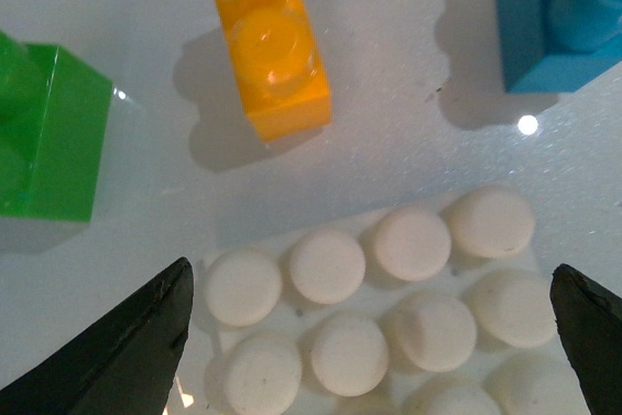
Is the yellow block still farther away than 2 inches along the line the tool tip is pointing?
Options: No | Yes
Yes
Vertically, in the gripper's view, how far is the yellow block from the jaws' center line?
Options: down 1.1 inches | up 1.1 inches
up 1.1 inches
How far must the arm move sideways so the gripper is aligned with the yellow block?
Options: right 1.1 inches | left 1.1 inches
left 1.1 inches
